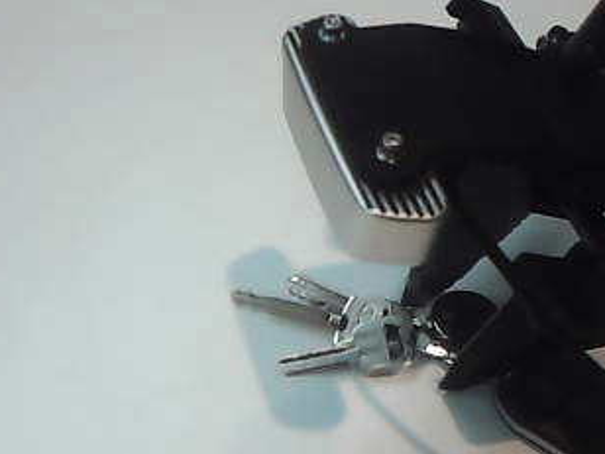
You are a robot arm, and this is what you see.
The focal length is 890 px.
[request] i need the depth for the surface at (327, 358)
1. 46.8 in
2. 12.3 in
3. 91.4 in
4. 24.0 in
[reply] 2. 12.3 in
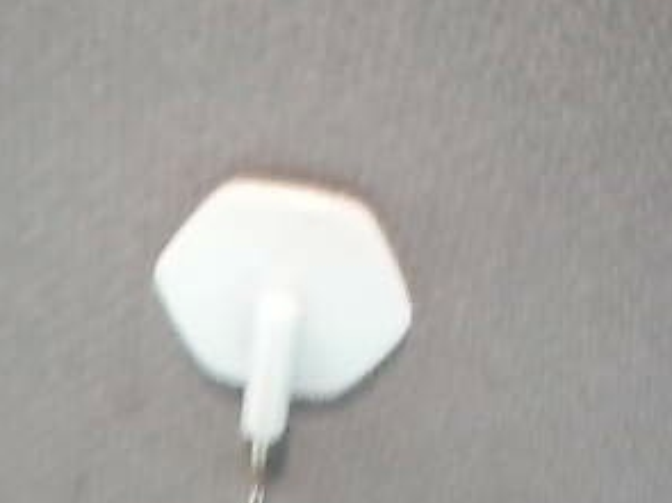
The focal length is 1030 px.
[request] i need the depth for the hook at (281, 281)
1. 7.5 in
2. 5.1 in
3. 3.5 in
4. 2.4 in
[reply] 2. 5.1 in
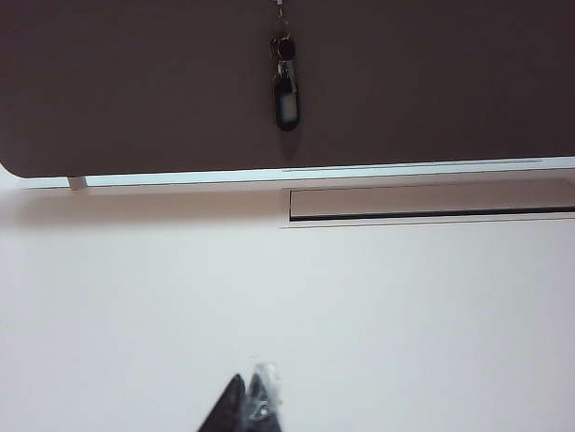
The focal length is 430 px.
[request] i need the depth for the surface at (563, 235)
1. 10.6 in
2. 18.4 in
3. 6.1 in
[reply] 2. 18.4 in
